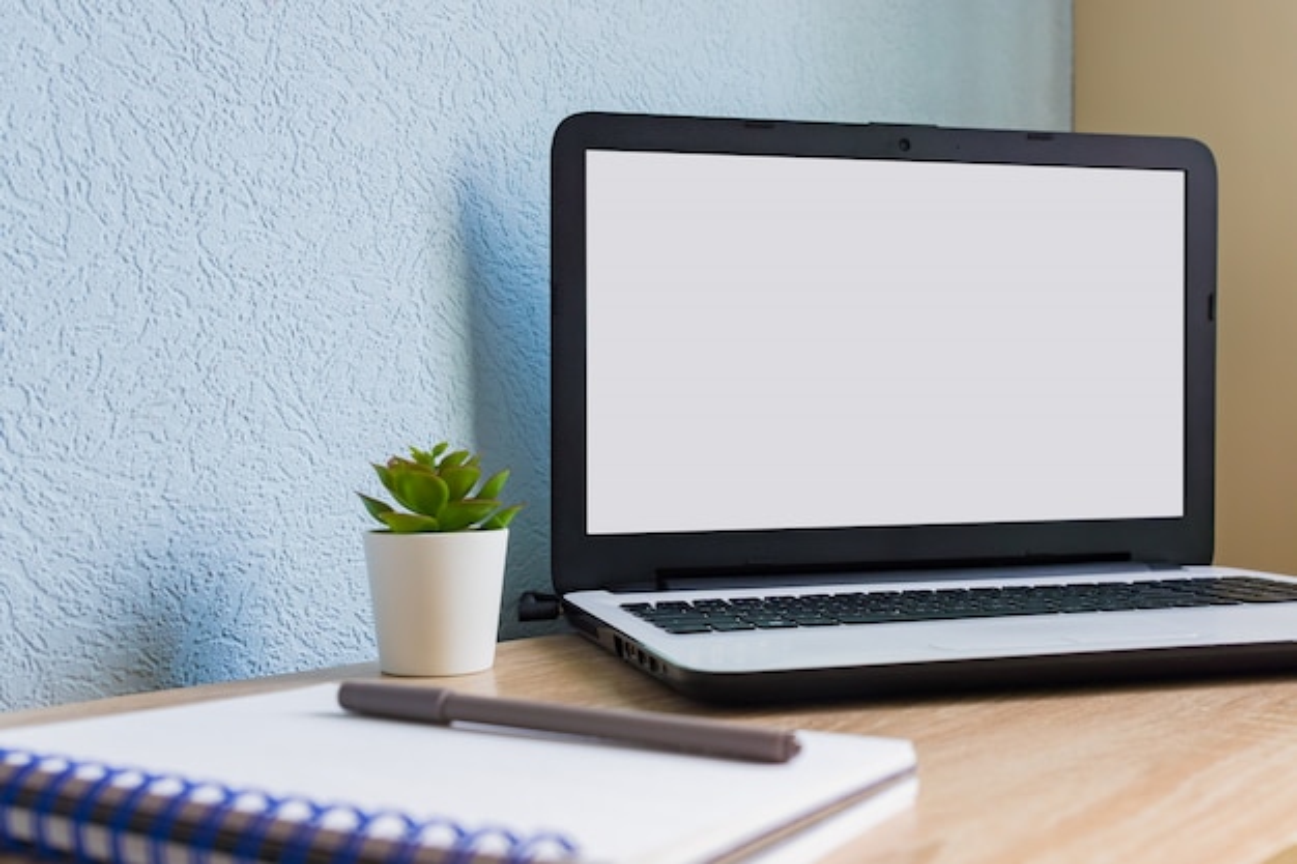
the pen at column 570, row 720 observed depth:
28.7 inches
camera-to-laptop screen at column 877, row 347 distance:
43.9 inches
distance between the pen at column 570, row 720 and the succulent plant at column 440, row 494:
8.9 inches
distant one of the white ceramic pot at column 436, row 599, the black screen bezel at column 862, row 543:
the black screen bezel
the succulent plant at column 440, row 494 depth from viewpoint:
36.8 inches
